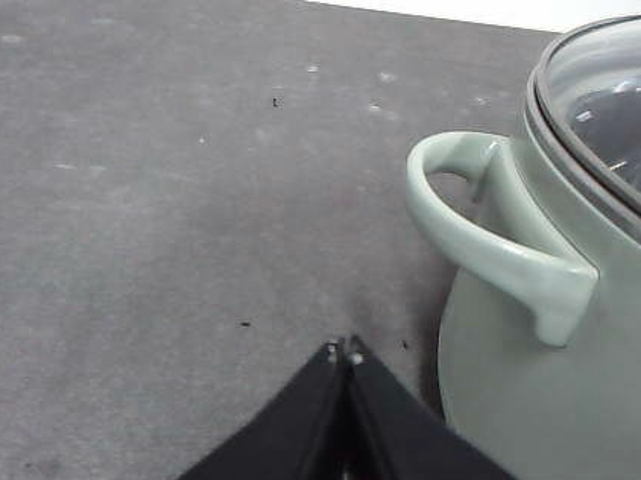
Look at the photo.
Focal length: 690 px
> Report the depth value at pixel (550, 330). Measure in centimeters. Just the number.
20
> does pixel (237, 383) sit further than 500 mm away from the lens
no
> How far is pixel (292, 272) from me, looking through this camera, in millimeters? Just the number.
356
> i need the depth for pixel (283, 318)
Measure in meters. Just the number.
0.33
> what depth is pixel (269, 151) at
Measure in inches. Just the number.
18
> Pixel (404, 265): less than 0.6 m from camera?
yes
